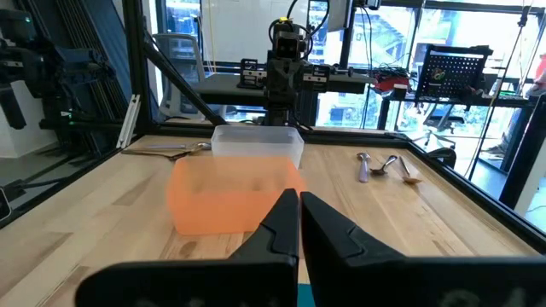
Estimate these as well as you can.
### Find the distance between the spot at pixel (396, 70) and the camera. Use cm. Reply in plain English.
270 cm from the camera.

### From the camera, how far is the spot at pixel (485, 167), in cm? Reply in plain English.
It's roughly 301 cm from the lens.

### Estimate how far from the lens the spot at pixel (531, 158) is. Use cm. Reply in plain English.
Depth: 177 cm.

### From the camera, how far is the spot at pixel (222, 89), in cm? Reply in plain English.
Its depth is about 114 cm.

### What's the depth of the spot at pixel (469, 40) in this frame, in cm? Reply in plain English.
Depth: 343 cm.

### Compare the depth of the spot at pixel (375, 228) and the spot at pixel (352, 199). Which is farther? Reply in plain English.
It would be the spot at pixel (352, 199).

